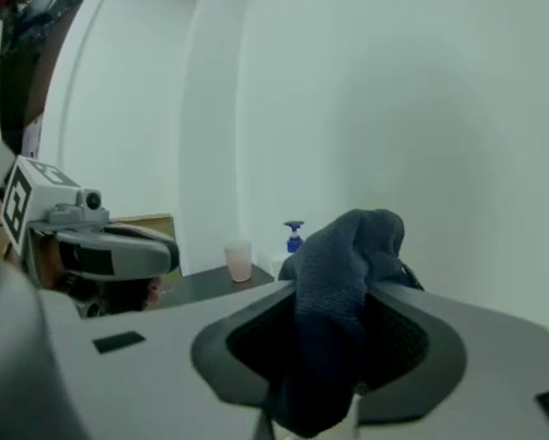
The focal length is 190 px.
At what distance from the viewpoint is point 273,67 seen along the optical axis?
45.6 centimetres

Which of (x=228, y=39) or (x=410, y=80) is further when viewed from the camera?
(x=228, y=39)

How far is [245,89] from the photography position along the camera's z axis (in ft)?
1.943

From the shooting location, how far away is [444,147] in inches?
6.97

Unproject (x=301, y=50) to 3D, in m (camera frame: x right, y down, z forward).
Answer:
(0.042, -0.415, 0.360)

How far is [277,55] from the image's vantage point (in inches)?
17.11

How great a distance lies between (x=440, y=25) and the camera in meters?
0.119

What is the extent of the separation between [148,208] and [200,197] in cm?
34.4

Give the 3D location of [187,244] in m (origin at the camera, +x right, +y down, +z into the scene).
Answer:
(-0.295, 0.085, 0.657)

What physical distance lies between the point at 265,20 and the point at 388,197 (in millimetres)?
713

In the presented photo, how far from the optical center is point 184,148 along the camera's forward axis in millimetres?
609

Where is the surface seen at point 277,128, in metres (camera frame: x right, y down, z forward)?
(-0.001, -0.241, 0.477)

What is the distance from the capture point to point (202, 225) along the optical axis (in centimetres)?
67.5

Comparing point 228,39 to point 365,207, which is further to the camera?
point 228,39

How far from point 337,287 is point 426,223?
9.15 inches

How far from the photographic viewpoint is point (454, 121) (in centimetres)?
15.6

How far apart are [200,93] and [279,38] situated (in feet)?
1.086

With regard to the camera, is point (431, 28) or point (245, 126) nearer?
point (431, 28)

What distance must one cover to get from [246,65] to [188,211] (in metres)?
0.551

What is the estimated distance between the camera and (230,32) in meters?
0.574

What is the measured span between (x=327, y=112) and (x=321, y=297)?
36.3cm
